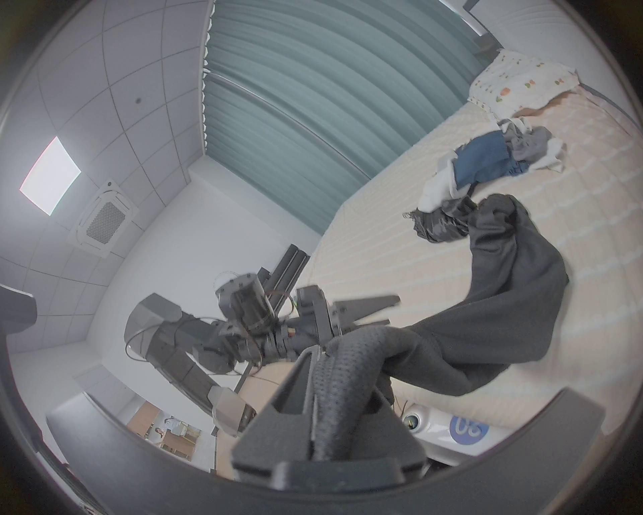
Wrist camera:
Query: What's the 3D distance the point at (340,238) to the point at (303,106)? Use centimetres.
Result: 144.7
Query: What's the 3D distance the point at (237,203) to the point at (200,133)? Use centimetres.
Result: 138.8
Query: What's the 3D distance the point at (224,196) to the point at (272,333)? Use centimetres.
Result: 319.4
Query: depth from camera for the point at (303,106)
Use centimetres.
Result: 141.3
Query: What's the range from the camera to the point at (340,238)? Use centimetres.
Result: 123.3
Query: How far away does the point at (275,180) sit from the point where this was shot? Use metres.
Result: 2.548
